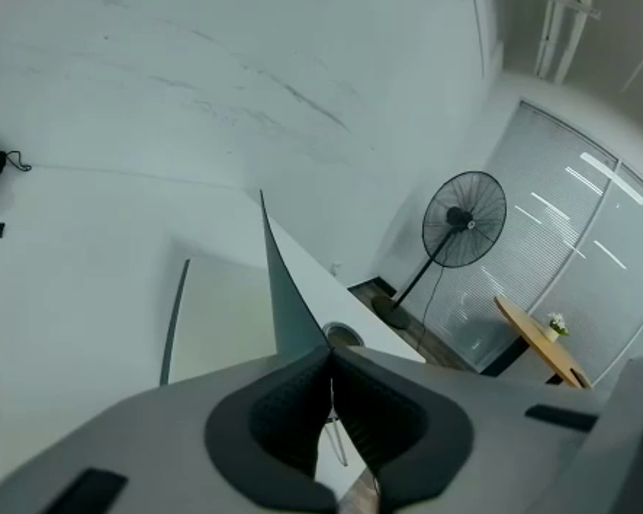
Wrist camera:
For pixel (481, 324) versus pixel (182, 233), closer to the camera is pixel (182, 233).
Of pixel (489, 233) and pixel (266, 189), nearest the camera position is pixel (266, 189).
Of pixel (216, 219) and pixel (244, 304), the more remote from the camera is pixel (216, 219).
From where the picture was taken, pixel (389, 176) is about 44.1 inches away.
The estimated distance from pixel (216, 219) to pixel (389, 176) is 39.0 inches.
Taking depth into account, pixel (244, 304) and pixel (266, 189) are 18.7 inches apart.
